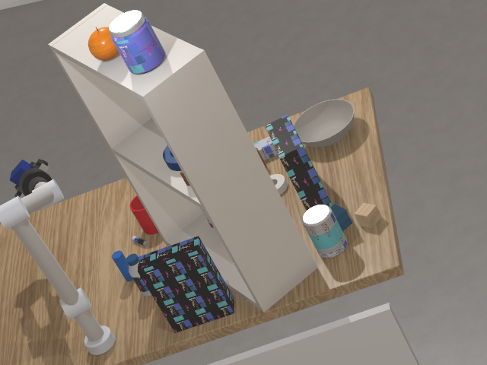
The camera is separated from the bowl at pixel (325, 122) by 4.12 meters.
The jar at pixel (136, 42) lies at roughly 3.32 meters from the camera.
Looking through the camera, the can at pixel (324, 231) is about 3.65 meters away.
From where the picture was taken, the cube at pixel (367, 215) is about 3.70 meters away.
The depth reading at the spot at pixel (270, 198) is 3.56 meters.
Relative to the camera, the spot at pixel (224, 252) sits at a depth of 3.86 meters.
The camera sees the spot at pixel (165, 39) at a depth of 3.44 meters.
